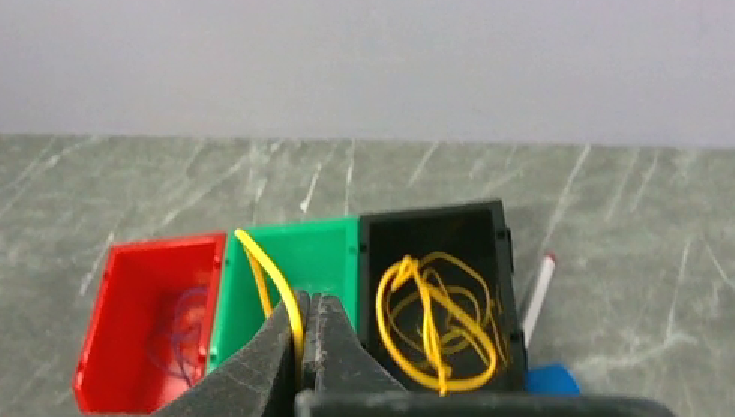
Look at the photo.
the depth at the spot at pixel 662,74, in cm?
Looks like 56.6 cm.

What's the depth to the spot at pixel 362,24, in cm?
It's 59.5 cm away.

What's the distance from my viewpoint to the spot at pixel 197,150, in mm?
770 mm or so.

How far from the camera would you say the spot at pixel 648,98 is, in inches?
Around 23.2 in.

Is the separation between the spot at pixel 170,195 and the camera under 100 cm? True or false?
True.

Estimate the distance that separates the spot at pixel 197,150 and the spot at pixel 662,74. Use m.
About 0.500 m, straight-line.

